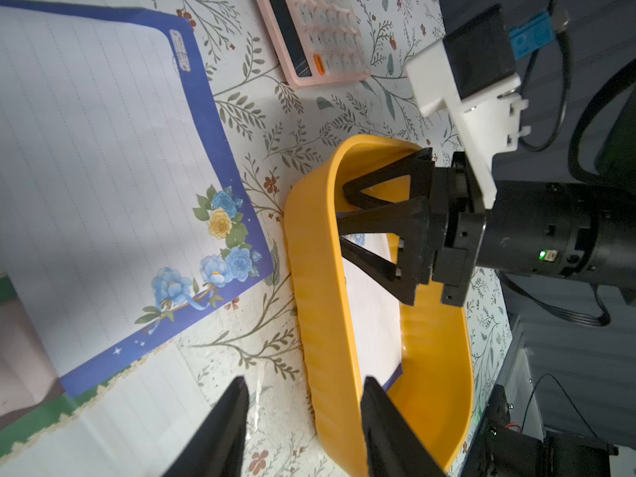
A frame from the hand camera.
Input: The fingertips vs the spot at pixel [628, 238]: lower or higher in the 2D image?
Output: lower
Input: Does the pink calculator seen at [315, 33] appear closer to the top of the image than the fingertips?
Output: yes
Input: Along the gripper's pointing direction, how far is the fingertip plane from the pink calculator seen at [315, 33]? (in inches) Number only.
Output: 8.7
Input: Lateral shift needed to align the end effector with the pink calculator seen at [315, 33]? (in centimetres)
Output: 1.1 to the right
